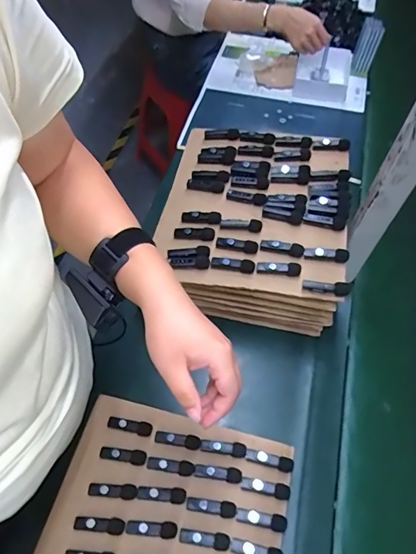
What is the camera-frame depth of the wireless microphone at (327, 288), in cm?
60.2
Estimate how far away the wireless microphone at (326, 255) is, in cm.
62.7
